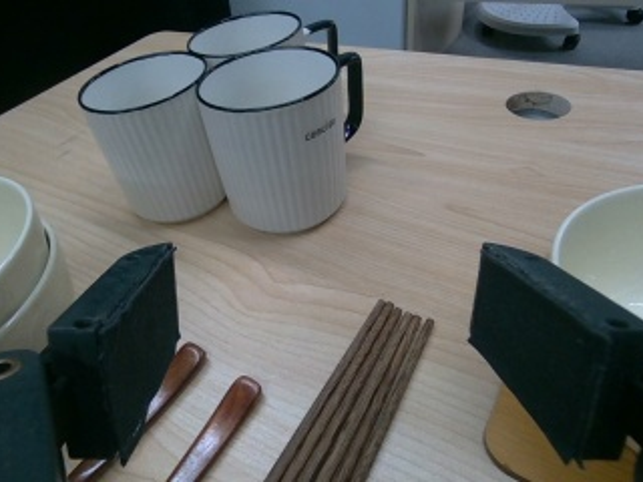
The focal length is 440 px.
| pixel (509, 173) rearward offset from pixel (244, 308) (cm) | 6.7 |
| nearest pick (pixel (545, 217), pixel (523, 318)) | pixel (523, 318) |
| est. distance pixel (262, 252) to pixel (545, 217) (cm) | 18.1 |
| pixel (262, 252) camera distance (cm) | 28.7 |
| depth of pixel (252, 77) (cm) | 29.0 |
